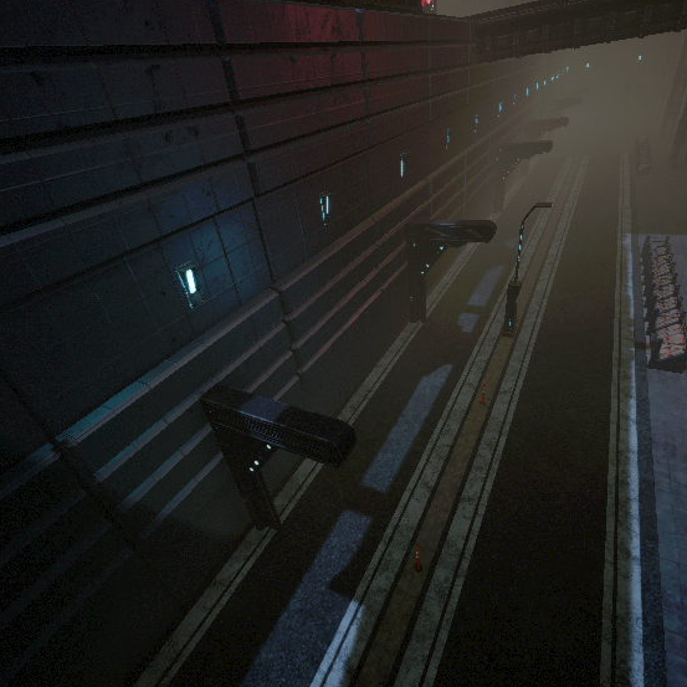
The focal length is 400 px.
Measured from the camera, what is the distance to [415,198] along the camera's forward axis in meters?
17.7

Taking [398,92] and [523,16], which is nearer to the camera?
[398,92]

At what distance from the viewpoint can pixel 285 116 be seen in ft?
31.9

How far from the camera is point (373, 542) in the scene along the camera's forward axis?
10.5 m

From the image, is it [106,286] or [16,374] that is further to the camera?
[106,286]

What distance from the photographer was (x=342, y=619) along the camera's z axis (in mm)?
9063

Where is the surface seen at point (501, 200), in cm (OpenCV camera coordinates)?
(1245, -1118, 3176)

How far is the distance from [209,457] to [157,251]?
4801 mm

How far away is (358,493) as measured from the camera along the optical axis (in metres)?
11.9

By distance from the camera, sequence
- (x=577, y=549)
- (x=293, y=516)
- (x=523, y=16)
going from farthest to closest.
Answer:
(x=523, y=16) → (x=293, y=516) → (x=577, y=549)

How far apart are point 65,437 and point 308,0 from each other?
11665mm

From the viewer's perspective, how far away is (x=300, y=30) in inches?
381

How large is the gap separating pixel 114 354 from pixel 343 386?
9.17 metres

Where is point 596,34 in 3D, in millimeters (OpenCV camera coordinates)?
(11864, -14426, 19083)

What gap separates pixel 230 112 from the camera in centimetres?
839

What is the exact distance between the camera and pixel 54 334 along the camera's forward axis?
625 centimetres

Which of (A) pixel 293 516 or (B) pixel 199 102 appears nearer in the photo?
(B) pixel 199 102

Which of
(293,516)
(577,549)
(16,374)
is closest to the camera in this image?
(16,374)

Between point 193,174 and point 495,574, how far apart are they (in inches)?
442

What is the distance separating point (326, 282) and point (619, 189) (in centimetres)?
3278

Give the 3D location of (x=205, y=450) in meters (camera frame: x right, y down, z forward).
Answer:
(-3.21, 2.51, 9.18)

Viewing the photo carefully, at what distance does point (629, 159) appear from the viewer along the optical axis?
40.8m

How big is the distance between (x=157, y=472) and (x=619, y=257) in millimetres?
25421
